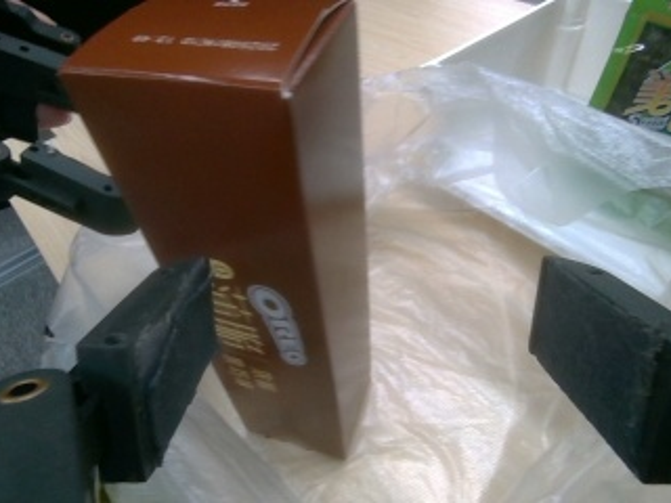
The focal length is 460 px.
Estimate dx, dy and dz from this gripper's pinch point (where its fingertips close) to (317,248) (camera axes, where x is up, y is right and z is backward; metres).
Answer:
(0.007, -0.012, -0.002)

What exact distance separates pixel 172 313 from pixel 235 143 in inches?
1.55

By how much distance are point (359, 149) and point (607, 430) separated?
8.8 centimetres

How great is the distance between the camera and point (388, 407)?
0.232 meters

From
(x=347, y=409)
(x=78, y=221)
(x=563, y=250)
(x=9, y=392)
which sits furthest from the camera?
(x=563, y=250)

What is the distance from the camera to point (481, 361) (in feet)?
0.802

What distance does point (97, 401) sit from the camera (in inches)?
2.41

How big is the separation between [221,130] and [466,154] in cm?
20.7

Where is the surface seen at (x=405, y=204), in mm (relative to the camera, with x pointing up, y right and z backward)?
(33, 48, -315)

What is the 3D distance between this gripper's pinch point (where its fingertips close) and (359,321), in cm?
6.8

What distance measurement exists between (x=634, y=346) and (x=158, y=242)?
0.352ft

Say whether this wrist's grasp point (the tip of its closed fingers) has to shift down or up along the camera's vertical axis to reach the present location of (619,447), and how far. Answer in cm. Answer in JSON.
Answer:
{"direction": "down", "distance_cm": 2.6}

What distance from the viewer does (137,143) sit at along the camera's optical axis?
0.103 metres

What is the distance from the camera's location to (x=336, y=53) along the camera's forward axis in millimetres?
99

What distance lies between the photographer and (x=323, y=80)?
3.77 inches

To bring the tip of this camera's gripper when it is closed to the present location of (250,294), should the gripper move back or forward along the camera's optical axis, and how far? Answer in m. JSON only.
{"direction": "forward", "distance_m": 0.021}

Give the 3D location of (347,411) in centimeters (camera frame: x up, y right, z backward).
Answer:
(-6.7, 0.5, -18.9)

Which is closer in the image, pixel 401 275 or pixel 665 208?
pixel 665 208

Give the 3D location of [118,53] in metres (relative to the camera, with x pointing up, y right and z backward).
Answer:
(0.042, -0.046, -0.095)

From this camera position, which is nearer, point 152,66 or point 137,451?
point 137,451

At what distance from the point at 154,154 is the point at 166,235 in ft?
0.095

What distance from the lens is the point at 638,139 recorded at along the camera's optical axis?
0.545 feet

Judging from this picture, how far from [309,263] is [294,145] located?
3.5 centimetres

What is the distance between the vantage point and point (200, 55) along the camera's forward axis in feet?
0.298

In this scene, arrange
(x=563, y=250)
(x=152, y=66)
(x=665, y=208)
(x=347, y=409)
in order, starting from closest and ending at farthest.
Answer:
(x=152, y=66)
(x=347, y=409)
(x=665, y=208)
(x=563, y=250)

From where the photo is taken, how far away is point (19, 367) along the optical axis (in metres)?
1.012

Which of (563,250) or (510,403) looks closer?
(510,403)
